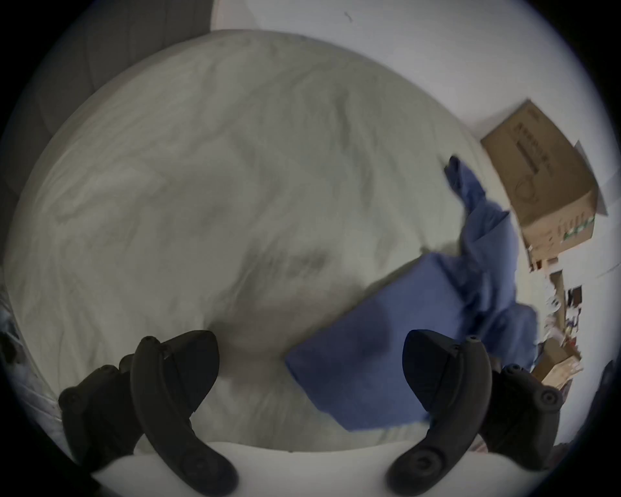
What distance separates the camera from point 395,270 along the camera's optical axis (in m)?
0.132

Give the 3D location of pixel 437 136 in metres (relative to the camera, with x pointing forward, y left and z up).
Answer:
(0.272, -0.260, 0.233)

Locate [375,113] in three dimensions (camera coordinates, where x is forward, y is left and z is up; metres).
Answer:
(0.212, -0.095, 0.200)

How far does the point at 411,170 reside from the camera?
184 mm

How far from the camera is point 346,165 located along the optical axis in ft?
0.501

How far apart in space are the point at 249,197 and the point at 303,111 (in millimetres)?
130

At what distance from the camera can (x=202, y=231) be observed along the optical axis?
10.3 centimetres

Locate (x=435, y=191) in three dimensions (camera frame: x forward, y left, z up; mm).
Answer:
(188, -156, 72)

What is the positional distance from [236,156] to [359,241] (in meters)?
0.117

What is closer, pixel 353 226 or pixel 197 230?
pixel 197 230

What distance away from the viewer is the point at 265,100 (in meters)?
0.159

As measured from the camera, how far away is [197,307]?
0.294ft

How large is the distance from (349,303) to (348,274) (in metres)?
0.019

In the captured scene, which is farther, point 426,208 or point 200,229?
point 426,208

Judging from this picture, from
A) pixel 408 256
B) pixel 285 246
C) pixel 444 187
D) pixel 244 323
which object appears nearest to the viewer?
pixel 244 323

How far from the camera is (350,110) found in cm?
19.3

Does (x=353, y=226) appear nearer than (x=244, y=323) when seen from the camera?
No

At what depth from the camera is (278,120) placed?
15.2 cm

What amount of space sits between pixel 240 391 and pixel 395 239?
0.154 meters

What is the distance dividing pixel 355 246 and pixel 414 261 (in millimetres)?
60

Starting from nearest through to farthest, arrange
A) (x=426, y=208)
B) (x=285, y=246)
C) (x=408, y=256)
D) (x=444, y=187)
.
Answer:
(x=285, y=246)
(x=408, y=256)
(x=426, y=208)
(x=444, y=187)

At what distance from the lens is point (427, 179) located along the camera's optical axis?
7.49 inches

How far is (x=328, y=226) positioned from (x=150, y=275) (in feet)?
0.407
